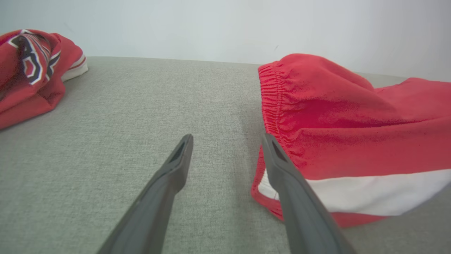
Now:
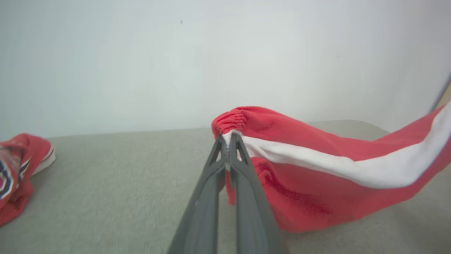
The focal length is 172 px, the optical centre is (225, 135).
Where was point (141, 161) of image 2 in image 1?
[173, 78]
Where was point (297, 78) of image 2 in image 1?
[359, 18]
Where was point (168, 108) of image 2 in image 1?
[202, 40]
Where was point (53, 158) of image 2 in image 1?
[85, 69]
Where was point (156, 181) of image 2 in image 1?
[189, 96]
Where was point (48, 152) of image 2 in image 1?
[79, 58]
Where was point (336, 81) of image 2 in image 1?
[405, 28]
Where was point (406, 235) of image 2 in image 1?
out of view
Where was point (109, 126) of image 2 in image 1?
[140, 56]
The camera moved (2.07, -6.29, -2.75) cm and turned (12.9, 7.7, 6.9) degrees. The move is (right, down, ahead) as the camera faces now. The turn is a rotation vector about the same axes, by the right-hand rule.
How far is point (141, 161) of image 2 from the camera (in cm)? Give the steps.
In image 1: (173, 78)
Lens distortion: small
Corrected for the turn = (173, 78) rotated by (-12.9, -7.7, -6.9) degrees = (145, 125)
Parallax in y = 125 − 161 = -36 px
Pixels from centre = 125 − 135 = -10 px
Depth = (focal length × move down − pixels from centre × move ahead) ÷ parallax = (172 × (-6.29) − (-10) × (-2.75)) ÷ (-36) = (-1081.88 − 27.5) ÷ (-36) = -1109.38 ÷ (-36) = 30.8 cm
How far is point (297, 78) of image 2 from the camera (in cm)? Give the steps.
In image 1: (359, 18)
Lens distortion: too large to triangulate
Estimated depth ≈ 66.6 cm
